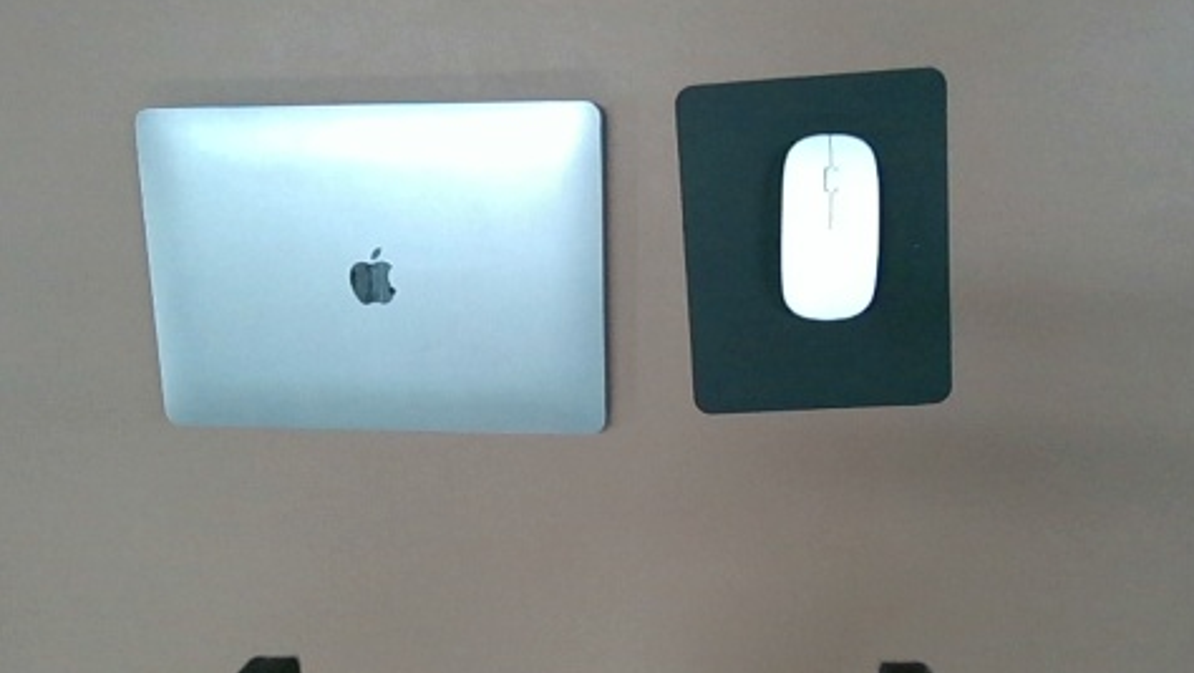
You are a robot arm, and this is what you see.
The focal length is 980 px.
Question: Estimate the actual length of the white mouse at <830, 170>. I need it in m.
Answer: 0.112

Question: How long is the silver laptop at <371, 268> from one end to the other? I need it in m.
Answer: 0.306

Question: the white mouse at <830, 170> how wide
I need it in m.
Answer: 0.058

Question: Would the silver laptop at <371, 268> make it through a 0.1 m-wide passage? Reply YES or NO.
Answer: NO

